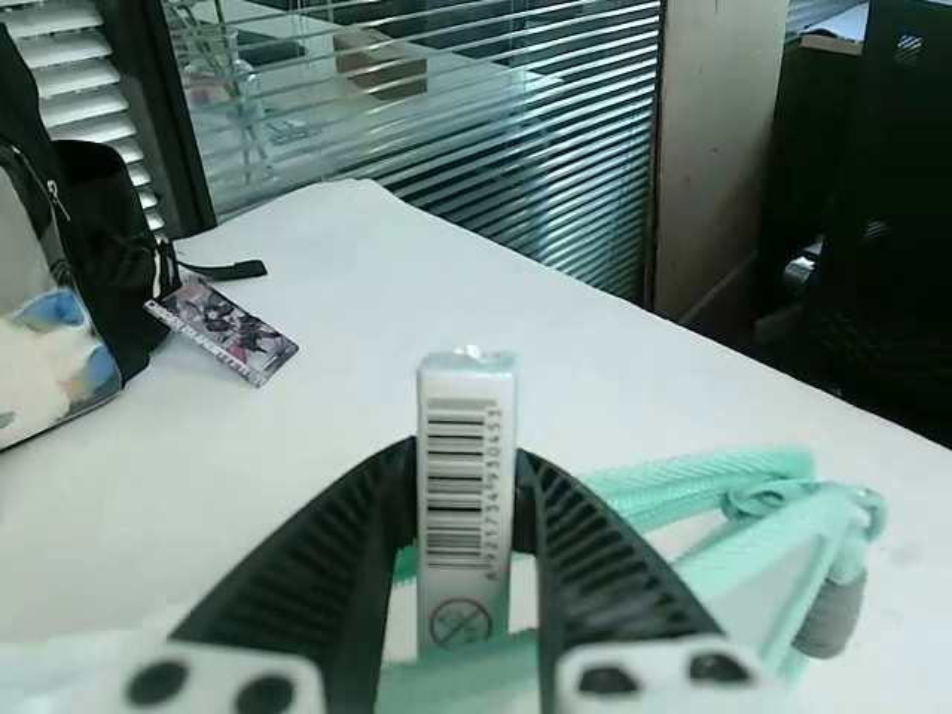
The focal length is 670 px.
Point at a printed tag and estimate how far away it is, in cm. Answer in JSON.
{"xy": [223, 330], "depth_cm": 47.2}
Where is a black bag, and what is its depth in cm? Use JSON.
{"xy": [88, 208], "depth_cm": 41.5}
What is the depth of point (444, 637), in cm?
13.4
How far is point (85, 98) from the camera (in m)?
0.550
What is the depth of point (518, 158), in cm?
89.3
